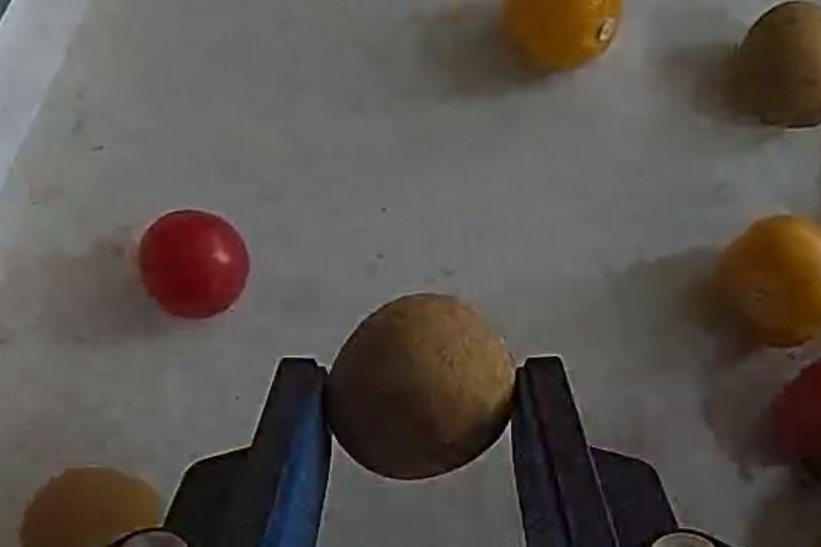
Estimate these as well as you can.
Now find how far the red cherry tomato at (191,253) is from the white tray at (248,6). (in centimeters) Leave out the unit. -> 6.5
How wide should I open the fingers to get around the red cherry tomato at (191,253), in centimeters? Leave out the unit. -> 2.0
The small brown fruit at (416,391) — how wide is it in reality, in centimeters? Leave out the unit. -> 2.5
